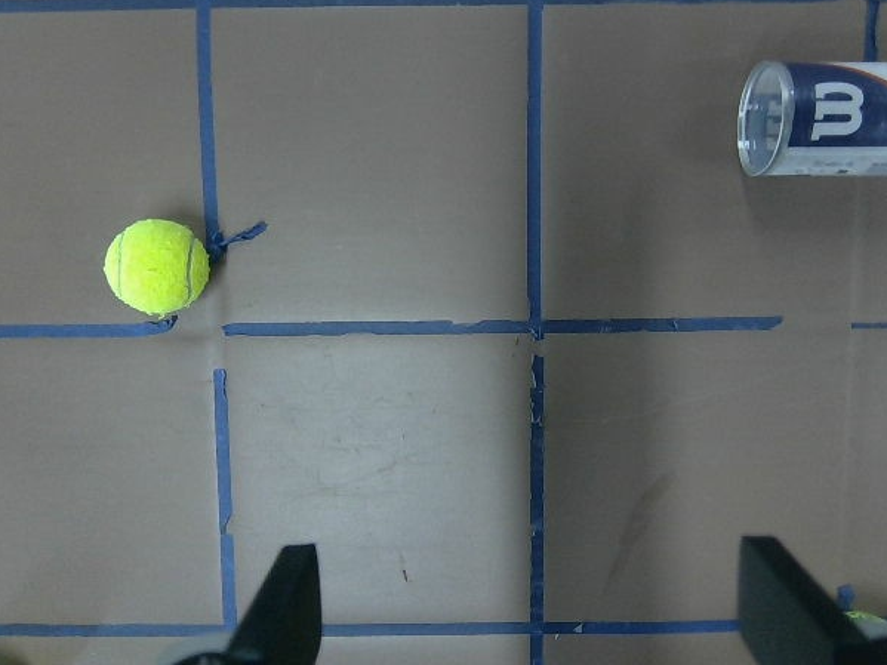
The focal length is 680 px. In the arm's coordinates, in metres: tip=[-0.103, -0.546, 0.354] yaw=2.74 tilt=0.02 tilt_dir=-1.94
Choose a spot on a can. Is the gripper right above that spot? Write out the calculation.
Can: pixel (813, 117)
Where the gripper would land: (487, 345)
Offset right in the picture ≈ 0.205 m
Offset up in the picture ≈ 0.153 m
Picture right, in the arm's axes = (cos(yaw), sin(yaw)) = (cos(2.74), sin(2.74)) = (-0.920, 0.391)
Picture up, in the arm's axes = (-sin(yaw), cos(yaw)) = (-0.391, -0.920)
Move = offset right * picture right + offset up * picture up = 0.205 * (-0.920, 0.391) + 0.153 * (-0.391, -0.920) = (-0.248, -0.061) m
Goal = tip + move = (-0.103, -0.546) + (-0.248, -0.061) = (-0.351, -0.607) m
Distance to move = sqrt((-0.248)^2 + (-0.061)^2) = 0.255 m
Lined up (within 0.02 m)? 0.255 >= 0.02, so no
